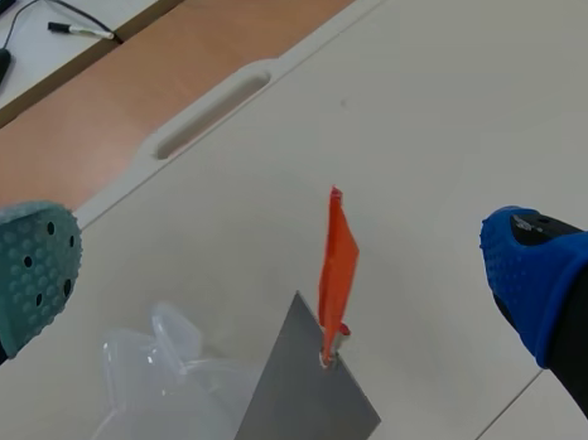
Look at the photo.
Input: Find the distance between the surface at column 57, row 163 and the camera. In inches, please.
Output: approximately 27.3 in
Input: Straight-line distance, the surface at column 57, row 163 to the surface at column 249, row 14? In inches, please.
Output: approximately 13.8 in
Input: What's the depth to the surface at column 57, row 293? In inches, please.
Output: approximately 4.2 in
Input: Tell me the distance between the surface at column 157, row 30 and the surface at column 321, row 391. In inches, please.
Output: approximately 30.0 in
